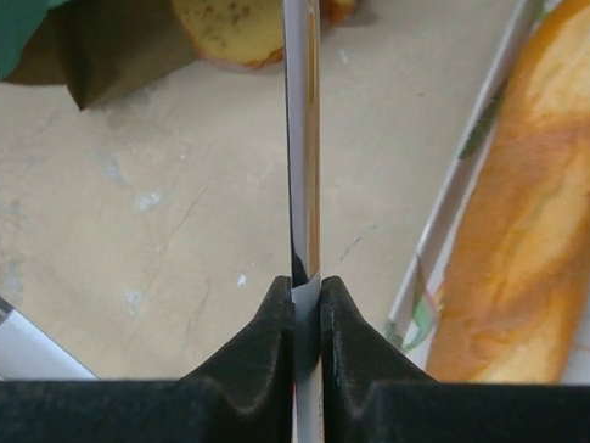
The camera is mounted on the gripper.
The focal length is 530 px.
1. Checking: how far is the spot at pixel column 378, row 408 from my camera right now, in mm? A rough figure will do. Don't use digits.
thirty-five millimetres
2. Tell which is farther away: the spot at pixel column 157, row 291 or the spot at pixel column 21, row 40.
the spot at pixel column 157, row 291
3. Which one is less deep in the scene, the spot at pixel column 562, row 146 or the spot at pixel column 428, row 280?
the spot at pixel column 562, row 146
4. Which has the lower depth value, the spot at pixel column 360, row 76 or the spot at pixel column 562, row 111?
the spot at pixel column 562, row 111
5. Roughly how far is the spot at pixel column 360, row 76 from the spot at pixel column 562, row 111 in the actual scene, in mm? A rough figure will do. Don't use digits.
one hundred eighteen millimetres
